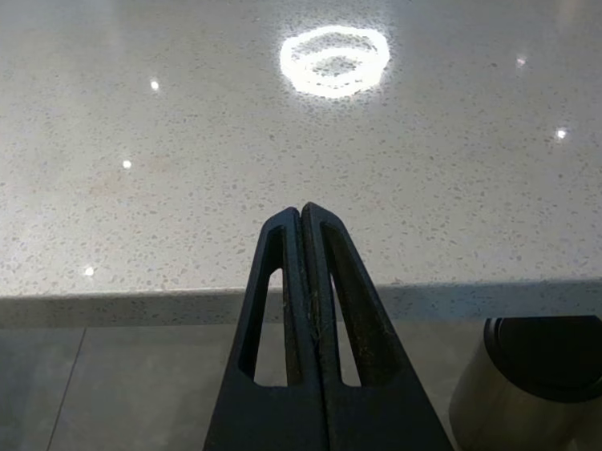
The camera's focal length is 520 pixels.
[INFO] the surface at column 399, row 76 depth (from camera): 45 centimetres
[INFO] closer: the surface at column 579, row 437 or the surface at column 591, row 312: the surface at column 591, row 312
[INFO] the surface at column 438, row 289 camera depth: 30 centimetres
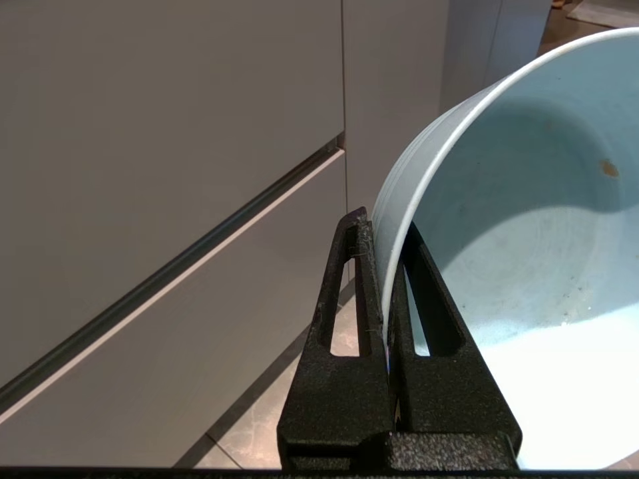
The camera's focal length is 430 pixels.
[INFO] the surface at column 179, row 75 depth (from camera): 37 centimetres
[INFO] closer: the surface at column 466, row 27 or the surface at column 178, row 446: the surface at column 178, row 446
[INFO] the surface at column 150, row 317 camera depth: 47 centimetres
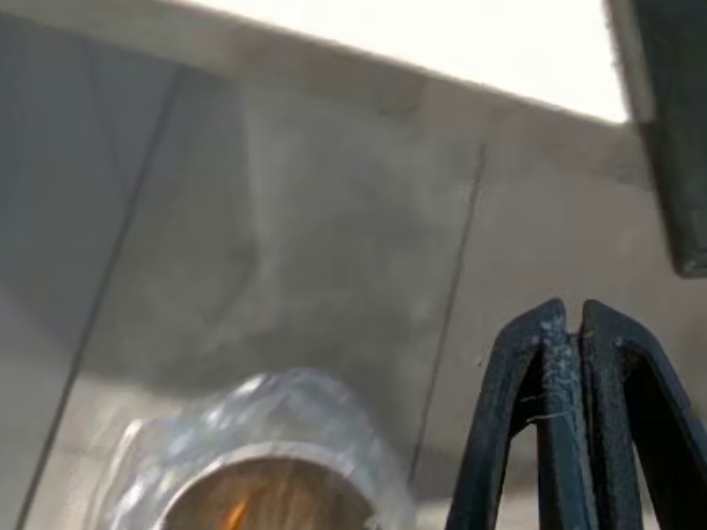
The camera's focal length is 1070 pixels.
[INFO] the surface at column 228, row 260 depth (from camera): 120 centimetres
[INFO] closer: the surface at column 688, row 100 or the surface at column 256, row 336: the surface at column 688, row 100
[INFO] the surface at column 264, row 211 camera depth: 122 centimetres
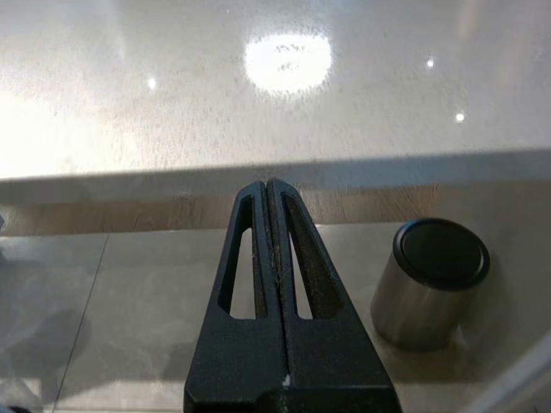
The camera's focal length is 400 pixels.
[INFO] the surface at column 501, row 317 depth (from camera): 94 centimetres
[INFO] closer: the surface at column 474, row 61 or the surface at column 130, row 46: the surface at column 474, row 61
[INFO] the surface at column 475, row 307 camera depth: 103 centimetres
